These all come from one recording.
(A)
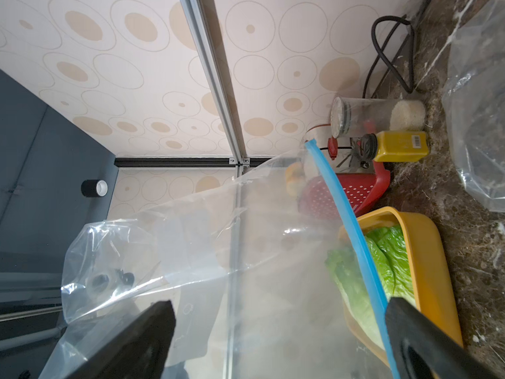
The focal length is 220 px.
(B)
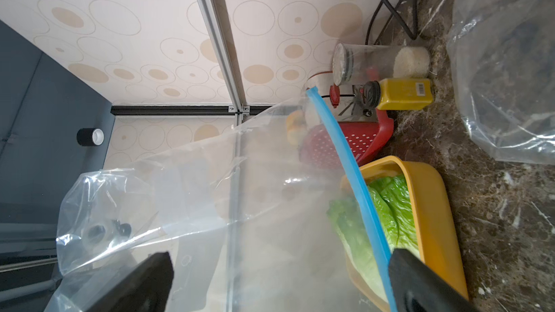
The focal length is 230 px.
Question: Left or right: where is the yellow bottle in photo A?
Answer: right

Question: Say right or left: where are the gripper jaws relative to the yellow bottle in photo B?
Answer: left

